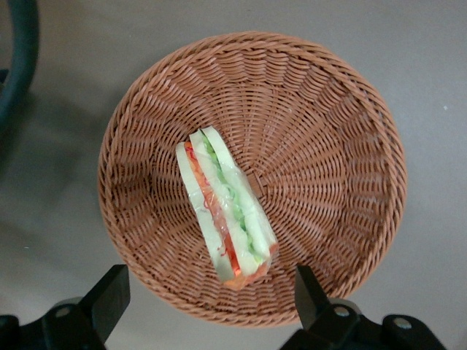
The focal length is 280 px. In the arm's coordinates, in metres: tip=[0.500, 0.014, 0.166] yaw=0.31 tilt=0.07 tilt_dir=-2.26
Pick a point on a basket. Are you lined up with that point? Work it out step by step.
Basket: pixel (309, 130)
Spot straight below the gripper: (223, 230)
Gap right in the picture: about 0.080 m
Gap up in the picture: about 0.073 m
Picture right, in the arm's axes = (cos(yaw), sin(yaw)) = (cos(0.31), sin(0.31)) = (0.952, 0.305)
Picture up, in the arm's axes = (-sin(yaw), cos(yaw)) = (-0.305, 0.952)
Move = gap right * picture right + gap up * picture up = 0.080 * (0.952, 0.305) + 0.073 * (-0.305, 0.952) = (0.054, 0.094) m
New position = tip + move = (0.500, 0.014) + (0.054, 0.094) = (0.554, 0.108) m
Length of the move = sqrt(0.054^2 + 0.094^2) = 0.108 m
Lined up (within 0.02 m)? 0.108 >= 0.02, so no
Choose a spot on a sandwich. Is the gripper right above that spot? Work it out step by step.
Sandwich: pixel (238, 236)
Spot straight below the gripper: (223, 230)
Gap right in the picture: about 0.011 m
Gap up in the picture: about -0.004 m
Picture right, in the arm's axes = (cos(yaw), sin(yaw)) = (cos(0.31), sin(0.31)) = (0.952, 0.305)
Picture up, in the arm's axes = (-sin(yaw), cos(yaw)) = (-0.305, 0.952)
Move = gap right * picture right + gap up * picture up = 0.011 * (0.952, 0.305) + (-0.004) * (-0.305, 0.952) = (0.012, 0.000) m
New position = tip + move = (0.500, 0.014) + (0.012, 0.000) = (0.512, 0.014) m
Length of the move = sqrt(0.012^2 + 0.000^2) = 0.012 m
Lined up (within 0.02 m)? 0.012 < 0.02, so yes
